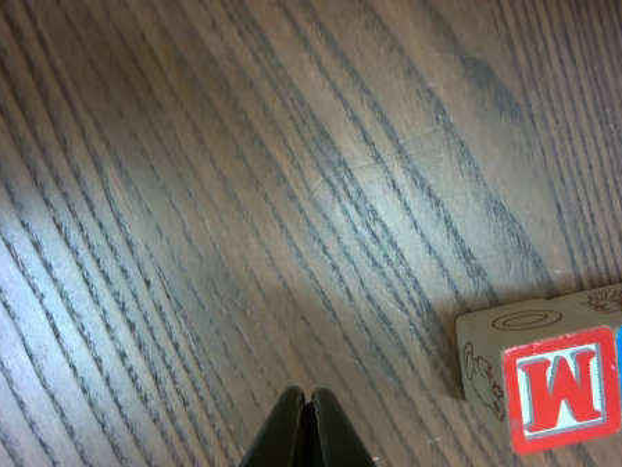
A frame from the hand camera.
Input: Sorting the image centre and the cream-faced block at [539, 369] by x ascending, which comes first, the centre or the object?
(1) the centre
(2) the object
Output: (1) the centre
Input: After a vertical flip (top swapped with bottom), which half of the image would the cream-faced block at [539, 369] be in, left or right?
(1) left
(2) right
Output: (2) right
